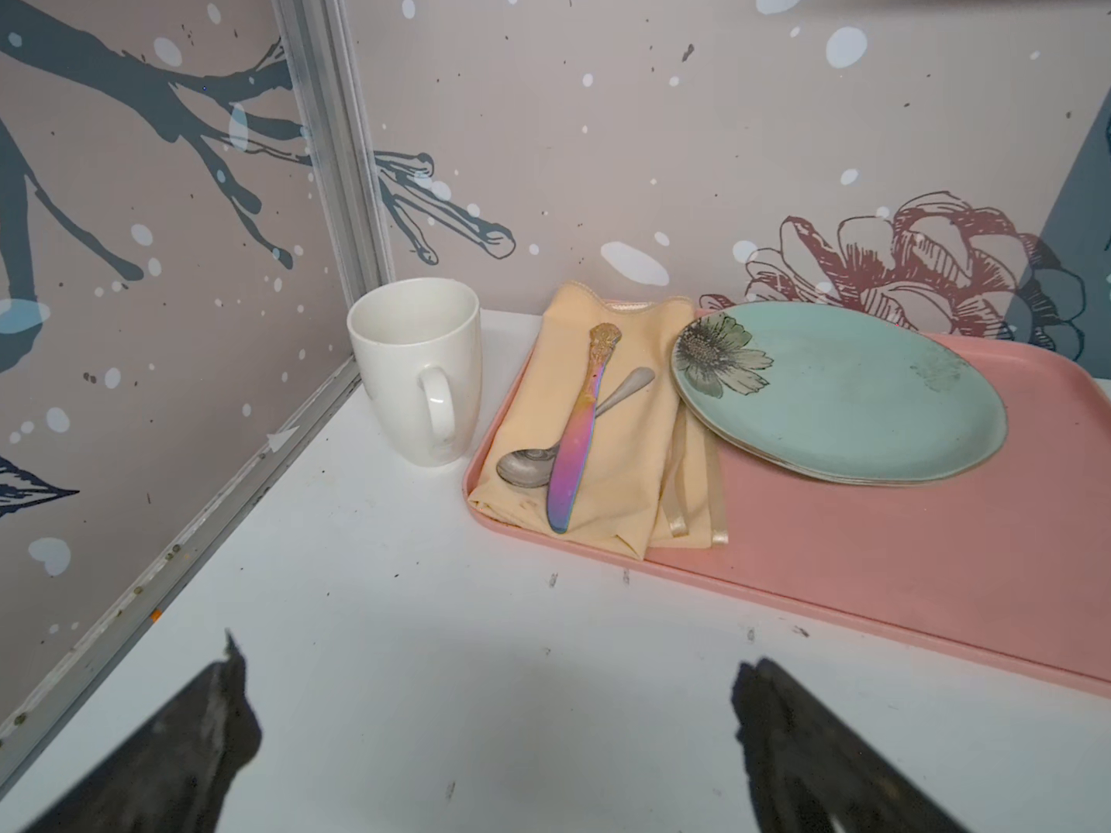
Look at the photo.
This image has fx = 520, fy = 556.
Tell me the width of the white mug at pixel (x=417, y=368) in the real world. Roughly is fine.
Answer:
7 centimetres
Distance, the pink tray at pixel (x=952, y=577) to the white mug at pixel (x=417, y=368)? Roughly is fine.
Answer:
29 centimetres
Tell me the distance from the camera to the pink tray at pixel (x=952, y=577). Roughly is fine.
Answer:
26 centimetres
